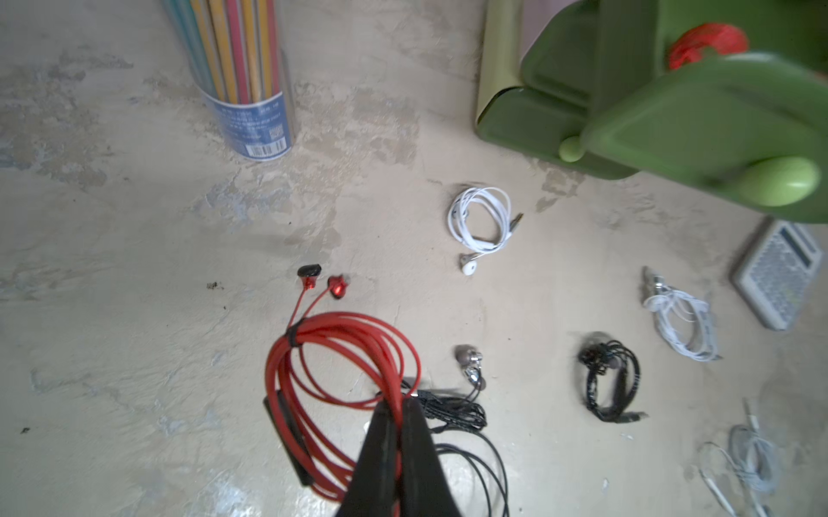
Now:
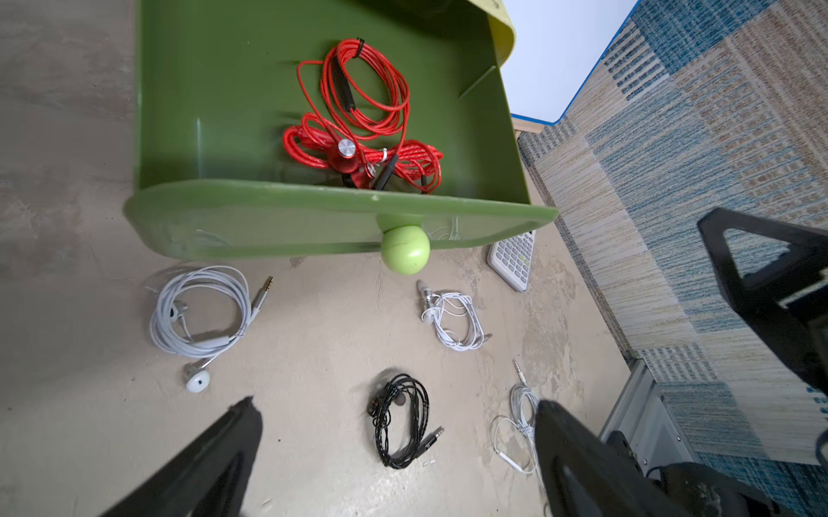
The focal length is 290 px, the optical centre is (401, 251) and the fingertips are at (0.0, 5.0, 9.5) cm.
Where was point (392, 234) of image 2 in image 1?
[773, 162]
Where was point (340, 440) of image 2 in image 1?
[553, 367]
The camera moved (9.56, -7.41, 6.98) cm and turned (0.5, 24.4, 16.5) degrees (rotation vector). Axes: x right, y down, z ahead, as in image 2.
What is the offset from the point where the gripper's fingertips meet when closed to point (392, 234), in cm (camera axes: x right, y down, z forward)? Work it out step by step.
Same point in image 1: (773, 162)
Lens distortion: small
Without the rotation = (773, 162) rotated by (-0.5, -24.4, -16.5) degrees = (529, 133)
Disparity in x = 529 - 392 = 137 px
Pixels from centre = 529 - 401 = 128 px
Depth = (focal length * move right - pixels from centre * move ahead) / disparity = (290 * 9.56 - 128 * 6.98) / 137 = (2772.4 - 893.44) / 137 = 1878.96 / 137 = 13.7 cm
Right of the camera = (x - centre x) * depth / focal length = (392 - 401) * 13.7 / 290 = -0.4 cm
Down from the camera = (y - centre y) * depth / focal length = (234 - 251) * 13.7 / 290 = -0.8 cm
Offset = (right, down, depth) - fingertips = (-0.4, -0.8, 13.7) - (0.0, 5.0, 9.5) = (-0.4, -5.8, 4.2) cm
Between the fingers? no
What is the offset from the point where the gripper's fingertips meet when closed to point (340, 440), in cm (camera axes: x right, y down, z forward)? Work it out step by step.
Same point in image 1: (553, 367)
Lens distortion: small
Without the rotation = (553, 367) rotated by (-0.5, -24.4, -16.5) degrees = (442, 329)
Disparity in y = 329 - 440 = -111 px
Pixels from centre = 329 - 251 = 78 px
Depth = (focal length * move down - pixels from centre * move ahead) / disparity = (290 * (-7.41) - 78 * 6.98) / (-111) = (-2148.9 - 544.44) / (-111) = -2693.34 / (-111) = 24.3 cm
Right of the camera: about -5.0 cm
Down from the camera: about 14.9 cm
Offset = (right, down, depth) - fingertips = (-5.0, 14.9, 24.3) - (0.0, 5.0, 9.5) = (-5.0, 9.9, 14.8) cm
Between the fingers? no
